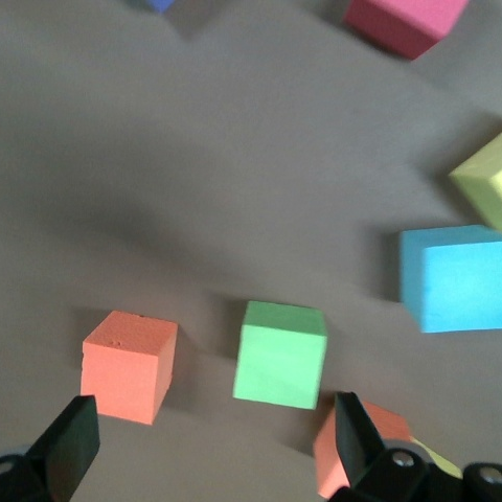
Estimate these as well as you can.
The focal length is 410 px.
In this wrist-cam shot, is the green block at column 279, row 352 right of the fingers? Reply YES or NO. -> YES
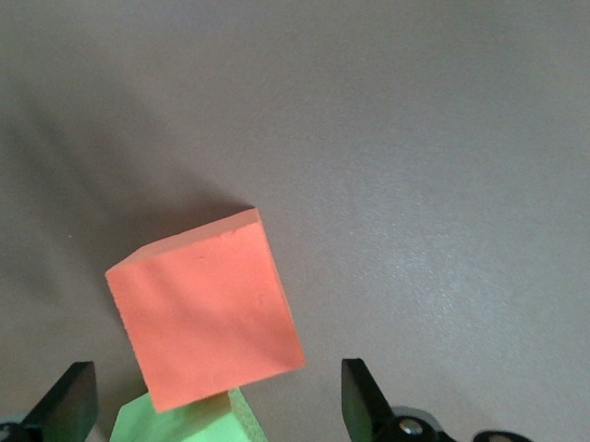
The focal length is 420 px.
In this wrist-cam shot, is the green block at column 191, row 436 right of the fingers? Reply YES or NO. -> NO
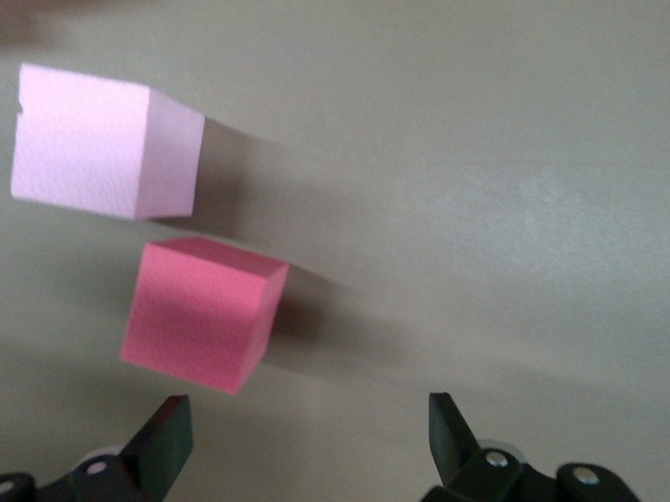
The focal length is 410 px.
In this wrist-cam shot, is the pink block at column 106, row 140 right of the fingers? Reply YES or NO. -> NO
